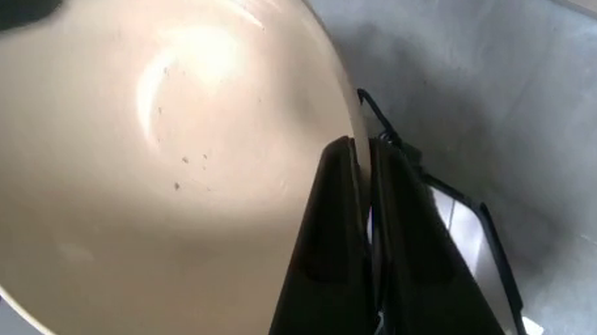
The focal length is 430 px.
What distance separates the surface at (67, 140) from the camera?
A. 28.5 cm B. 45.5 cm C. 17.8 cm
C
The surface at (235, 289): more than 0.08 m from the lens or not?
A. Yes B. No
A
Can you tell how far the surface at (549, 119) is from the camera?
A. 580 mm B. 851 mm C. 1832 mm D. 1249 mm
A
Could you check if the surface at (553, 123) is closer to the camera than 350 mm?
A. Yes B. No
B
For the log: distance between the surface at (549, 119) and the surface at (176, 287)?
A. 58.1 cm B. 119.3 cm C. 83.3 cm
A
